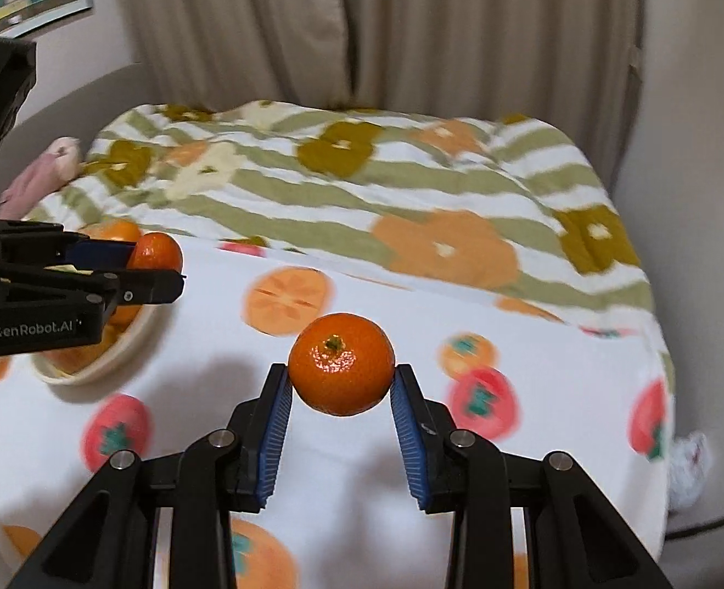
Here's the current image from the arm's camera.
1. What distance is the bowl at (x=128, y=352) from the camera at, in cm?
25.2 cm
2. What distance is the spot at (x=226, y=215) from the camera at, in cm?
73.8 cm
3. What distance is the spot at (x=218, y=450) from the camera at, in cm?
7.1 cm
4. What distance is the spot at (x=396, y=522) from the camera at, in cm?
18.0 cm
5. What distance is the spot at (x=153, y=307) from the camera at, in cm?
27.0 cm
